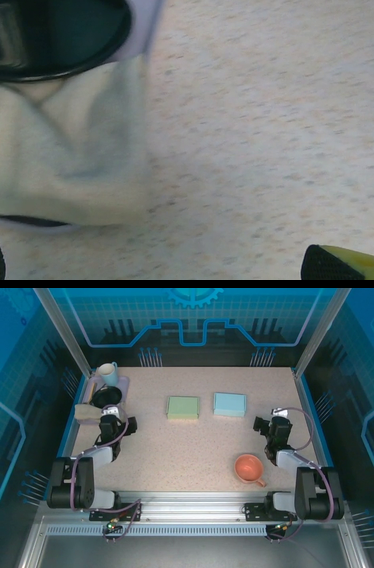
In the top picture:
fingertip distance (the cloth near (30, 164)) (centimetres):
9.2
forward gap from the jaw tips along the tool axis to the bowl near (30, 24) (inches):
7.4
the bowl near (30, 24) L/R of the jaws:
left
